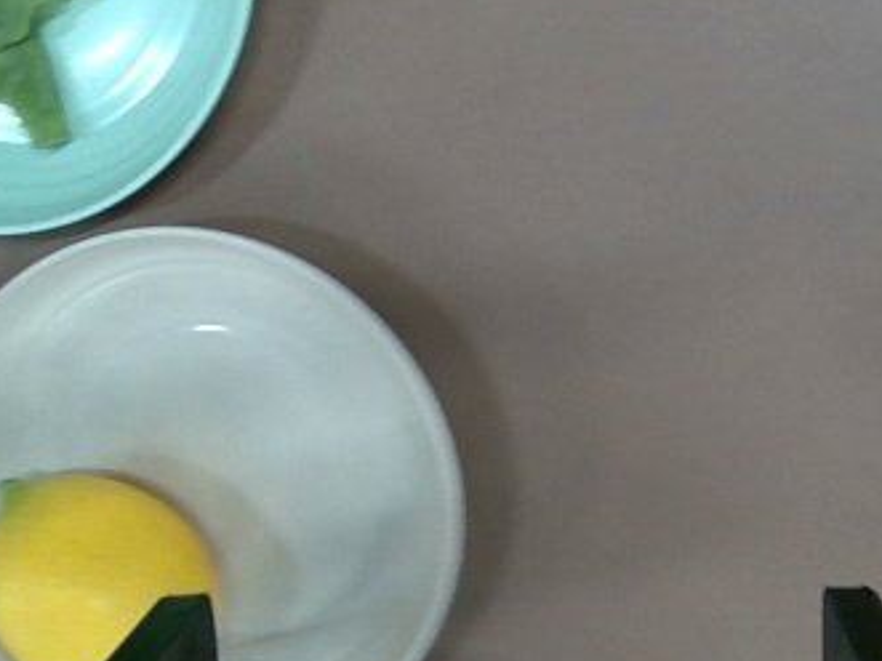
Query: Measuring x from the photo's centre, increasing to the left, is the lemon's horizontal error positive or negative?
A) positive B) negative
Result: A
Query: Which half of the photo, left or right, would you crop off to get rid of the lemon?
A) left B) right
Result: A
